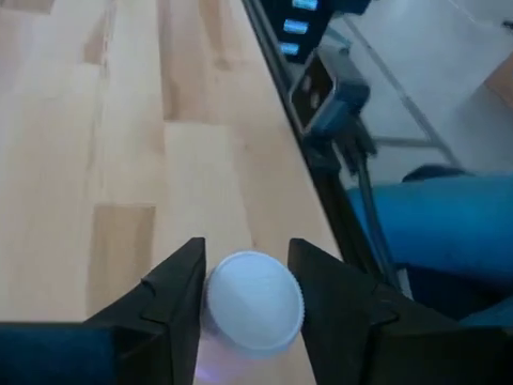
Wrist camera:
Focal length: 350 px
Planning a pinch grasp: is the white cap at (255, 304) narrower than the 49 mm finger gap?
Yes
